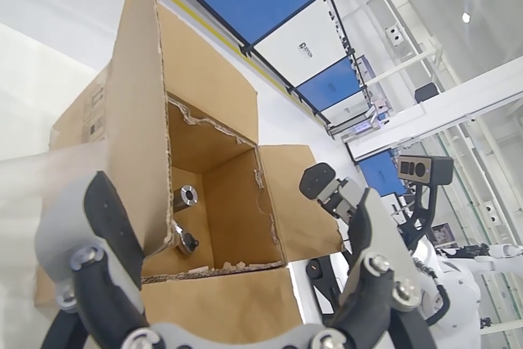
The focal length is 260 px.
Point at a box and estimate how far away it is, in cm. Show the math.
Location: (175, 113)
Edges: (95, 78), (299, 315)
Size in the image = √((299 - 95)² + (315 - 78)²) = 313 px
Physical size ≈ 43.1 cm
Distance = focal length × physical size / size in the image = 260 × 43.1 / 313 = 35.8 cm
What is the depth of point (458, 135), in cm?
721.8
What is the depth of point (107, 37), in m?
1.357
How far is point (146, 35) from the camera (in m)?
0.220
